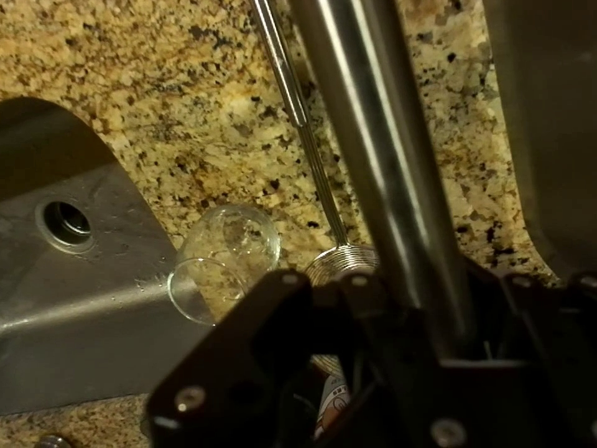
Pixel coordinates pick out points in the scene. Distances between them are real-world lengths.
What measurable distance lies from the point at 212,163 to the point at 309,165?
0.10 metres

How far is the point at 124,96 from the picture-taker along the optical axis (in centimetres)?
43.3

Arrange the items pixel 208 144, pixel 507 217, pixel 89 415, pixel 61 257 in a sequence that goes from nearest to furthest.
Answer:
pixel 507 217
pixel 208 144
pixel 89 415
pixel 61 257

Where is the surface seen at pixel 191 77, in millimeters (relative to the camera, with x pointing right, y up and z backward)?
(-93, 129, -410)

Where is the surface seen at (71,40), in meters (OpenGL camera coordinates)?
(-0.198, 0.161, -0.419)

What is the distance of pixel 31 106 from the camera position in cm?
48.2

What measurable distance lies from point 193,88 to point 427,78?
204 millimetres

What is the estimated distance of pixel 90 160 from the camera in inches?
30.75

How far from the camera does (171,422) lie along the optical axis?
8.0 cm

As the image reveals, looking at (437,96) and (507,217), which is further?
(507,217)

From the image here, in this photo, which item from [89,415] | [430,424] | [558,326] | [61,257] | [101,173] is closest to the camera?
[430,424]

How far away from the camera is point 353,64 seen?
0.10 metres

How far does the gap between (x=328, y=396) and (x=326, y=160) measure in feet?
0.84

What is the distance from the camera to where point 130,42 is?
1.336 feet

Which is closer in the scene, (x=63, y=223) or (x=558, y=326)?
(x=558, y=326)

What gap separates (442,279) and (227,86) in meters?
0.33

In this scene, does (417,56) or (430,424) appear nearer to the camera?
(430,424)

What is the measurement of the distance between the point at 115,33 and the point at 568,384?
43.3 cm

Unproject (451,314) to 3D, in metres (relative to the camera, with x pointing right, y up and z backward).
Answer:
(0.042, -0.025, -0.123)

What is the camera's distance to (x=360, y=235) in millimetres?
448

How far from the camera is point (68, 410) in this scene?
0.71 meters

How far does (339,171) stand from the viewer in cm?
42.0

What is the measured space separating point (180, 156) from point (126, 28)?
11.7cm
